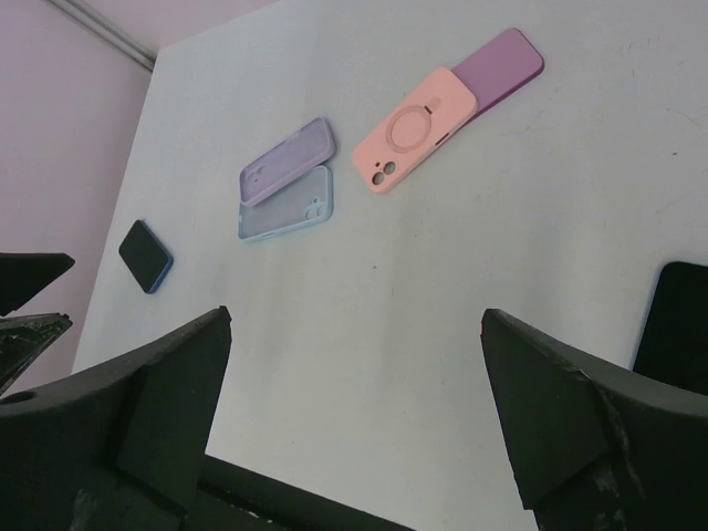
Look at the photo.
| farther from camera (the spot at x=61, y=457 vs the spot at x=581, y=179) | The spot at x=581, y=179 |
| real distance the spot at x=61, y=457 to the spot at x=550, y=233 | 40 cm |
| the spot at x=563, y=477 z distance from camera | 9 cm |
